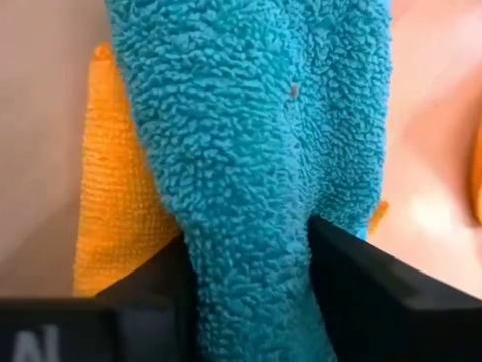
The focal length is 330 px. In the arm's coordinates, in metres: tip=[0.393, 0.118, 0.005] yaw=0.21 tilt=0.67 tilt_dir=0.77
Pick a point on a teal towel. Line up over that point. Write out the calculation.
Teal towel: at (248, 217)
Going straight down, the gripper lands at: (232, 233)
Offset right in the image ≈ -0.021 m, after correcting for the viewing angle (in raw pixels, the point is right of the landing spot)
Offset up in the image ≈ 0.011 m
Image right, in the arm's axes = (cos(yaw), sin(yaw)) = (cos(0.21), sin(0.21)) = (0.978, 0.208)
Image up, in the arm's axes = (-sin(yaw), cos(yaw)) = (-0.208, 0.978)
Move = offset right × image right + offset up × image up = -0.021 × (0.978, 0.208) + 0.011 × (-0.208, 0.978) = (-0.023, 0.006) m
Target = tip + move = (0.393, 0.118) + (-0.023, 0.006) = (0.370, 0.124) m
Length of the move = √((-0.023)² + 0.006²) = 0.024 m
Lined up to begin with (within 0.02 m)? 0.024 ≥ 0.02, so no
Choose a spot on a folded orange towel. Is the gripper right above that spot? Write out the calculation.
Folded orange towel: at (119, 201)
Going straight down, the gripper lands at: (232, 233)
Offset right in the image ≈ -0.043 m
Offset up in the image ≈ 0.014 m
Image right, in the arm's axes = (cos(yaw), sin(yaw)) = (cos(0.21), sin(0.21)) = (0.978, 0.208)
Image up, in the arm's axes = (-sin(yaw), cos(yaw)) = (-0.208, 0.978)
Move = offset right × image right + offset up × image up = -0.043 × (0.978, 0.208) + 0.014 × (-0.208, 0.978) = (-0.045, 0.005) m
Target = tip + move = (0.393, 0.118) + (-0.045, 0.005) = (0.348, 0.123) m
Length of the move = √((-0.045)² + 0.005²) = 0.045 m
Lined up (within 0.02 m)? 0.045 ≥ 0.02, so no
